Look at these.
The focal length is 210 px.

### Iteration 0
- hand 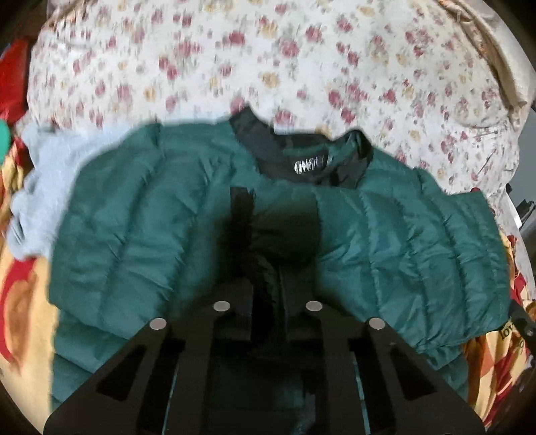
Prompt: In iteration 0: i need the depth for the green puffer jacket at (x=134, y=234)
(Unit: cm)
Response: 13.2

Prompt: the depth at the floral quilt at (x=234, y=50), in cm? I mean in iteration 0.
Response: 21.4


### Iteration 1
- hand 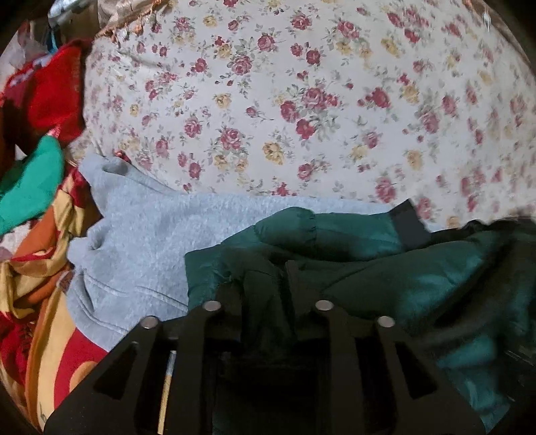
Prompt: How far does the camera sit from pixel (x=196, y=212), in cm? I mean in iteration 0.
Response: 15.1

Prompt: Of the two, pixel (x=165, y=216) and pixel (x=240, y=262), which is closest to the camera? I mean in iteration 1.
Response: pixel (x=240, y=262)

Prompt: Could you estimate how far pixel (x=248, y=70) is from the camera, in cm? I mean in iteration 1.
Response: 22.2

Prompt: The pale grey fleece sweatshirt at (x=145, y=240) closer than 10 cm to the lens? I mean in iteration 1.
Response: No.

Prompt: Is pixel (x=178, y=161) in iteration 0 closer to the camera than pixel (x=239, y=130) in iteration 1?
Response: Yes.

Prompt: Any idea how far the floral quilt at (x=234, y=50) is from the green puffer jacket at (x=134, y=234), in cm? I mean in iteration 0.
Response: 26.4

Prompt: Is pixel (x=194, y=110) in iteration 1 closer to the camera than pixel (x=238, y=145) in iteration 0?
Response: No.

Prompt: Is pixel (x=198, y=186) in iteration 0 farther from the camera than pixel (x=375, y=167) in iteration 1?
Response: No.

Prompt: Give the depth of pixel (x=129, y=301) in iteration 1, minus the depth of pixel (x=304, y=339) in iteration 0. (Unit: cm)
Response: 8.4

